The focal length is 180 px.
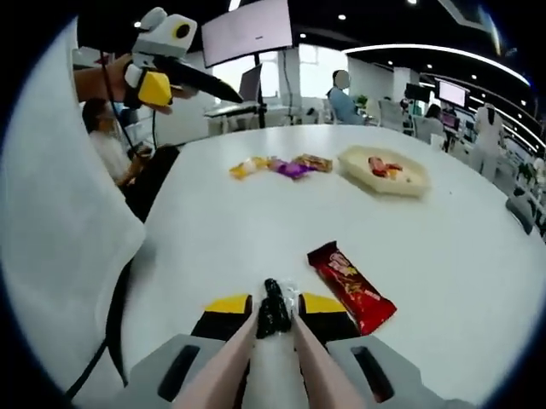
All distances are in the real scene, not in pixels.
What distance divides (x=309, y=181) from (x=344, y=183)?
62 millimetres

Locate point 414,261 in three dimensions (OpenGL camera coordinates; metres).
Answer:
(0.153, -0.056, -0.152)

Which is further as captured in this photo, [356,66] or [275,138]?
[356,66]

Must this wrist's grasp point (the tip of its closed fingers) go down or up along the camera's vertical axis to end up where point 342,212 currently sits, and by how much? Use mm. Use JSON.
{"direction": "up", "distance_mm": 53}

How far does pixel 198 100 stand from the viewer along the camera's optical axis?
3.50 meters

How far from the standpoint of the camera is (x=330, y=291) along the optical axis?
140 mm

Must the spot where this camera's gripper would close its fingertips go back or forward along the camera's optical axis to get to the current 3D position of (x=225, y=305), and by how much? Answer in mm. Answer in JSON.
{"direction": "back", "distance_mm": 42}

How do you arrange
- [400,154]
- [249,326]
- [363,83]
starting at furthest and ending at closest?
[363,83]
[400,154]
[249,326]

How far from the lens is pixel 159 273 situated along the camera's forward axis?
15.7cm

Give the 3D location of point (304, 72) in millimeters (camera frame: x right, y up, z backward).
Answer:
(771, 3797, -3831)

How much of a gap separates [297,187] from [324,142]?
314mm

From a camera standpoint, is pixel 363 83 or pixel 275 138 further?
pixel 363 83

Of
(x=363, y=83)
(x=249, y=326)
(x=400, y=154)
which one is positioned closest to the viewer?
(x=249, y=326)

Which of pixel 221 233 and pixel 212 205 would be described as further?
pixel 212 205

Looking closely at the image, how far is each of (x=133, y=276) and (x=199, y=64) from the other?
4.83 metres

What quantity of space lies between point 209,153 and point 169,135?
14.562 feet

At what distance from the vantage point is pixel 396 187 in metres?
0.24

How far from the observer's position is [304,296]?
0.315ft

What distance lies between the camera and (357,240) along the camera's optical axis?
18.8 centimetres

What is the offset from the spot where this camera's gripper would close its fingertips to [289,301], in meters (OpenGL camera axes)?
(0.000, -0.020, -0.009)

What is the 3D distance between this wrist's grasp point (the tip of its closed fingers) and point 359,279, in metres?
0.06

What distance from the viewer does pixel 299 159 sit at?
1.154 ft

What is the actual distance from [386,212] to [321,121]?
480.9 centimetres

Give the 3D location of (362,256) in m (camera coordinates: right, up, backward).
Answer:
(0.089, -0.048, -0.168)

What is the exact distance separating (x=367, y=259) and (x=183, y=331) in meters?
0.18

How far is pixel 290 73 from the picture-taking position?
380.1 cm

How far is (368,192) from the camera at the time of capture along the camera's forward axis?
0.892ft
